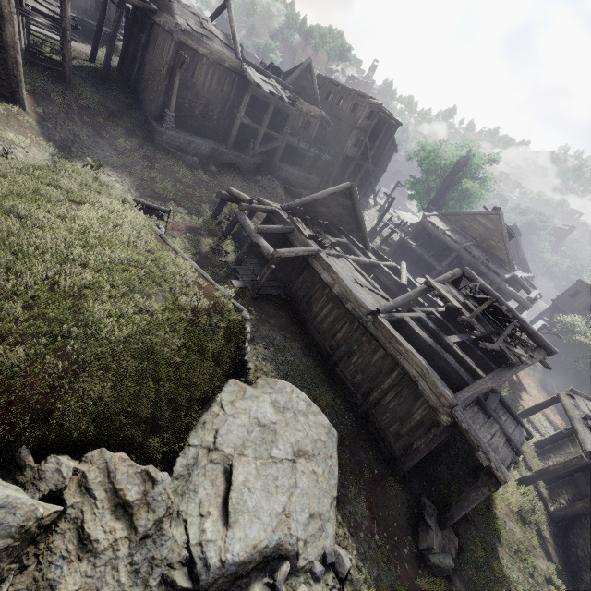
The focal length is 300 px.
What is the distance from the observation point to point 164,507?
551cm

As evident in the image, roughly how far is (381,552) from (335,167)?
3328cm

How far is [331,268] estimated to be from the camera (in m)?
14.6

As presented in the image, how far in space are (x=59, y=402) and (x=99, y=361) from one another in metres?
0.99

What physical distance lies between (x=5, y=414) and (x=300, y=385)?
30.2 feet

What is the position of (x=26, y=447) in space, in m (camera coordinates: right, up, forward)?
(-4.79, -2.70, 5.26)

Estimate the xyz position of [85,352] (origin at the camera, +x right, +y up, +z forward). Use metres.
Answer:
(-4.37, -1.18, 6.14)

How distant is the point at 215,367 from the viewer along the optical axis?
29.7ft

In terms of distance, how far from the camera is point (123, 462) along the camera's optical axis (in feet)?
18.7

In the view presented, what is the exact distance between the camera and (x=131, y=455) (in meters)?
6.84

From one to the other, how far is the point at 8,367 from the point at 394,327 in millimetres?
13755

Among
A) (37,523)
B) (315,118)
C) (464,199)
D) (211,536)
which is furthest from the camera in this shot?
(464,199)

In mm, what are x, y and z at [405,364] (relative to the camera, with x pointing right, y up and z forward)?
(4332, -2701, 11602)

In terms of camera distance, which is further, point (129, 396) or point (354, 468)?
point (354, 468)

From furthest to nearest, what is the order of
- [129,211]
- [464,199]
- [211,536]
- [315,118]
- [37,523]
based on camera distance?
[464,199] > [315,118] > [129,211] > [211,536] > [37,523]

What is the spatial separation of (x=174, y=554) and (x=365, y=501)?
6443 millimetres

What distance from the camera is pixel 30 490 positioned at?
4.95 m

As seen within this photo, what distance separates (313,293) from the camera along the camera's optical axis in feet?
50.2

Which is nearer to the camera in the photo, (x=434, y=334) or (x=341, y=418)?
(x=341, y=418)

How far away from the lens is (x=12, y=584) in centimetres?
438

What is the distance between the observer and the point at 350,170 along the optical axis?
35.0m

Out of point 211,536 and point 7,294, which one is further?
point 211,536

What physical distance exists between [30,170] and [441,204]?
38.4 metres
